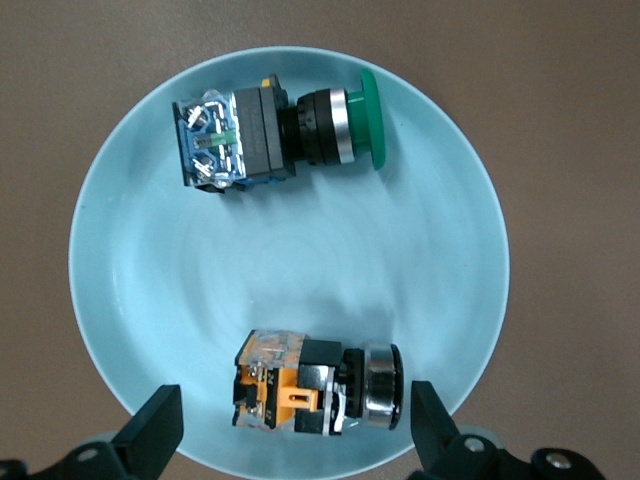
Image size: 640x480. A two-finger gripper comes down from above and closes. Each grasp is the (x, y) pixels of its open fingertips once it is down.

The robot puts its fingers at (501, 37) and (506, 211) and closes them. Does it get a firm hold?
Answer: No

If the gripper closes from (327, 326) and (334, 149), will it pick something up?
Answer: No

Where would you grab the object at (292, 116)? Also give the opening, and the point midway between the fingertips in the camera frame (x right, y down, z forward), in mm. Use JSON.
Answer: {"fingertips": [[191, 53], [275, 213]], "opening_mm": 77, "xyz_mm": [-39, -48, 167]}

